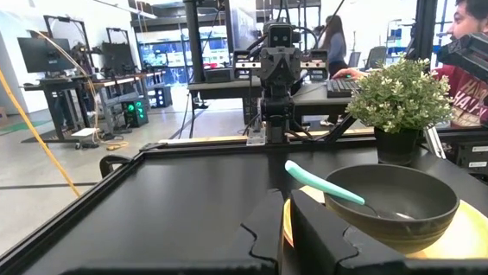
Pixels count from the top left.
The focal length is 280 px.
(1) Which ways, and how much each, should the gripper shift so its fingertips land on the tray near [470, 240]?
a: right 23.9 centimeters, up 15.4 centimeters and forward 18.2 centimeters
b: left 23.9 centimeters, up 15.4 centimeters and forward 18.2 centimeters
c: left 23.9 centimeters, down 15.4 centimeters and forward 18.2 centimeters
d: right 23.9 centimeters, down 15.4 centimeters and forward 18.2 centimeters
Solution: d
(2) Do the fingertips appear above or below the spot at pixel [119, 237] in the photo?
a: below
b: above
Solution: b
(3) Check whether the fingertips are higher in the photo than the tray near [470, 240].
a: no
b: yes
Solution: b
